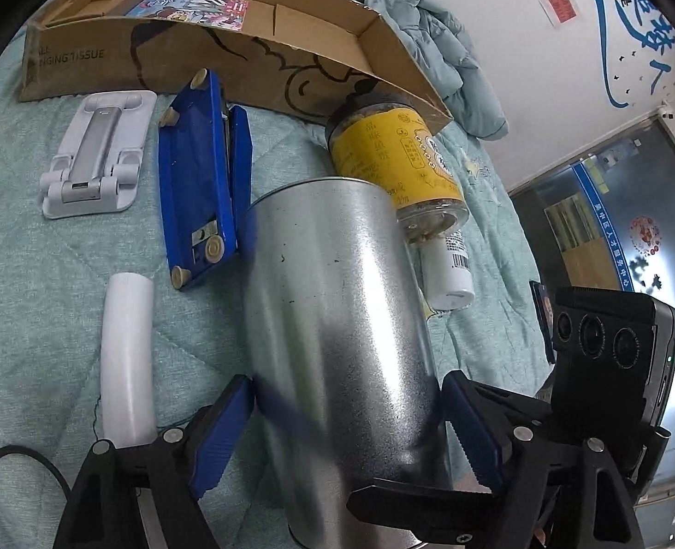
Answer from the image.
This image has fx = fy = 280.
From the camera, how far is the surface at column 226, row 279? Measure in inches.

Looks like 6.1 inches.

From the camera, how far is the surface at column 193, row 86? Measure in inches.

It's 5.4 inches away.

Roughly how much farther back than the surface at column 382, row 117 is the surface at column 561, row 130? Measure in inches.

Estimated 46.3 inches.

